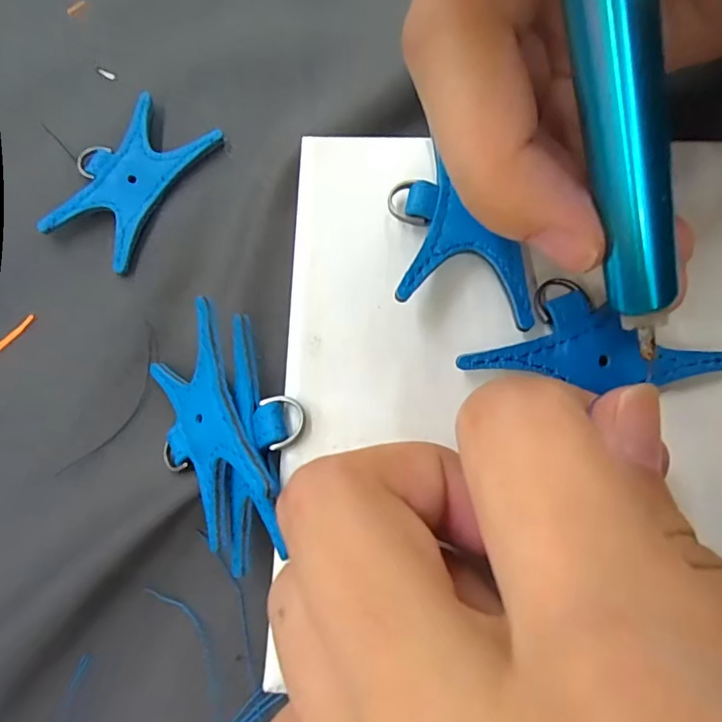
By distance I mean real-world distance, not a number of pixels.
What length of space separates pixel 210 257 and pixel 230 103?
5.2 cm

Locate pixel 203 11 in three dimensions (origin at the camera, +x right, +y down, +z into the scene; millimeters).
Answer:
(-52, -115, 158)

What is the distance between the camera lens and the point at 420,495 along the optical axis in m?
0.075

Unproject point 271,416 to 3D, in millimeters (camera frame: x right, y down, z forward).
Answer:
(-18, 11, 96)

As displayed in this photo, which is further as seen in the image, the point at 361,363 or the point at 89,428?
the point at 89,428

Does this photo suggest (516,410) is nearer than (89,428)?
Yes

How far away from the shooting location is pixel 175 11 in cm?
15.9

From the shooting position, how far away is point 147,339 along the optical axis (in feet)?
0.424

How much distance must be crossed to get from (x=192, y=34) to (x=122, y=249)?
0.261 ft

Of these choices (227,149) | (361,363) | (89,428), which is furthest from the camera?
(227,149)

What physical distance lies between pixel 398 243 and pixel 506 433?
0.057 m

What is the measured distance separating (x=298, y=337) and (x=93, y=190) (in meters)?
0.083

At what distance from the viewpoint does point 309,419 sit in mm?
98

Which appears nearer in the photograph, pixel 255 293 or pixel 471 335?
pixel 471 335

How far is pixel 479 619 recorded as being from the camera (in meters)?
0.058

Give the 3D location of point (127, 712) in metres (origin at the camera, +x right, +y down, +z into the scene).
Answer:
(-0.053, 0.079, 0.109)

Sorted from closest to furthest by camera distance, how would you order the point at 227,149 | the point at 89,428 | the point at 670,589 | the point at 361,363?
the point at 670,589 → the point at 361,363 → the point at 89,428 → the point at 227,149

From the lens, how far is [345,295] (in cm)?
10.4

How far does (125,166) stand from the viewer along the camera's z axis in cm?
13.8

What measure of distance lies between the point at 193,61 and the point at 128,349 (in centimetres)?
9.6

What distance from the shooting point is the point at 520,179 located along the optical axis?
73 mm

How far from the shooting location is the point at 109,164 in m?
0.138

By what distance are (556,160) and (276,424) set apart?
6.7 centimetres
